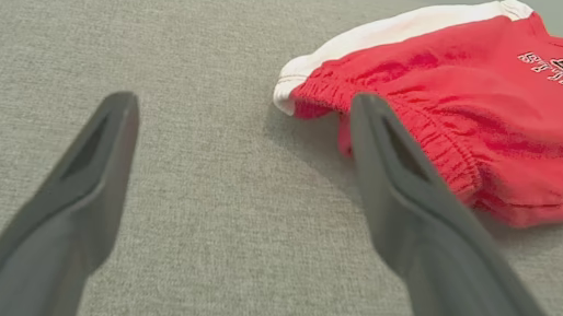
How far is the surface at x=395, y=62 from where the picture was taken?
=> approx. 11.0 in
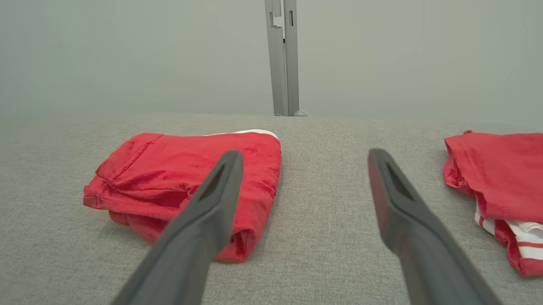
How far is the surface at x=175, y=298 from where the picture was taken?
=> approx. 2.5 in
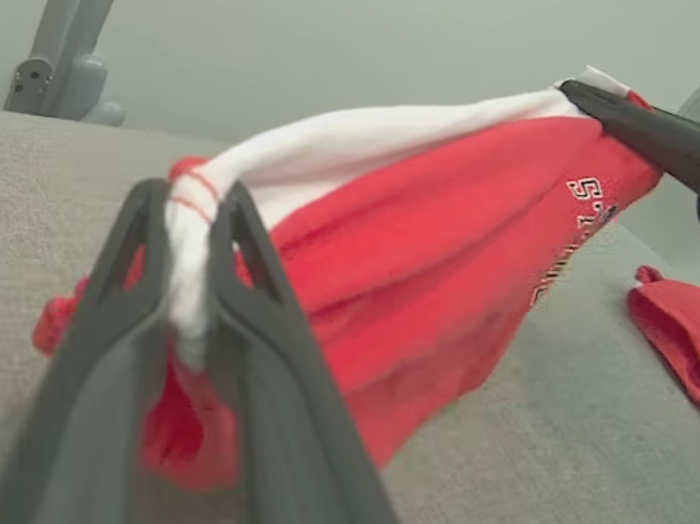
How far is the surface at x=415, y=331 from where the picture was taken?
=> approx. 7.7 in
